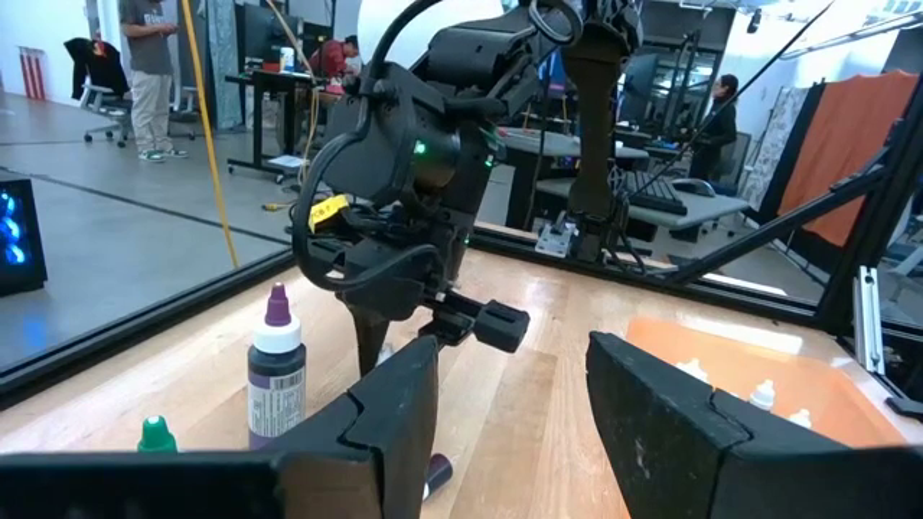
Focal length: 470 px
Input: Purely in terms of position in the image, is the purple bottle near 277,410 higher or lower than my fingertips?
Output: In the image, the purple bottle near 277,410 appears lower than the fingertips.
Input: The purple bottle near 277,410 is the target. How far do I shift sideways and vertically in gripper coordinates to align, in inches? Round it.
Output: The gripper should go 5 inches to the left and 5 inches down.
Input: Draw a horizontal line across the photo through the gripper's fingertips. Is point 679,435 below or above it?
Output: In the photo, point 679,435 is below the gripper's fingertips.
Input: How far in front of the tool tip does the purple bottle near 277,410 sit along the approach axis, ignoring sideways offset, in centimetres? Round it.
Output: 14 centimetres.
